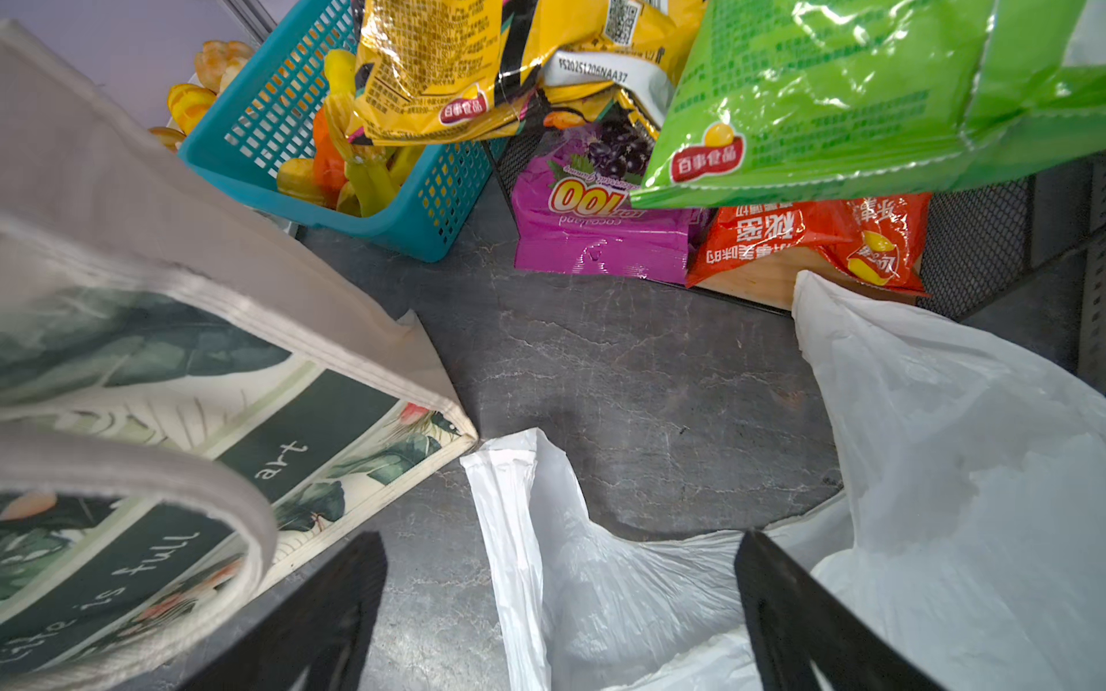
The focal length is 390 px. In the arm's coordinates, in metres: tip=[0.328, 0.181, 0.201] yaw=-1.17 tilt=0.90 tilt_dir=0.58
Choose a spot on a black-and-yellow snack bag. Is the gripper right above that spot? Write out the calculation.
Black-and-yellow snack bag: pixel (448, 72)
Where the gripper would land: (614, 528)
Gap right in the picture ≈ -0.046 m
Gap up in the picture ≈ 0.171 m
Picture right, in the arm's axes = (cos(yaw), sin(yaw)) = (cos(-1.17), sin(-1.17)) = (0.390, -0.921)
Picture up, in the arm's axes = (-sin(yaw), cos(yaw)) = (0.921, 0.390)
Move = gap right × picture right + gap up × picture up = -0.046 × (0.390, -0.921) + 0.171 × (0.921, 0.390) = (0.140, 0.109) m
Target = tip + move = (0.328, 0.181) + (0.140, 0.109) = (0.468, 0.290) m
Length of the move = √(0.140² + 0.109²) = 0.177 m
Lined up (within 0.02 m)? 0.177 ≥ 0.02, so no
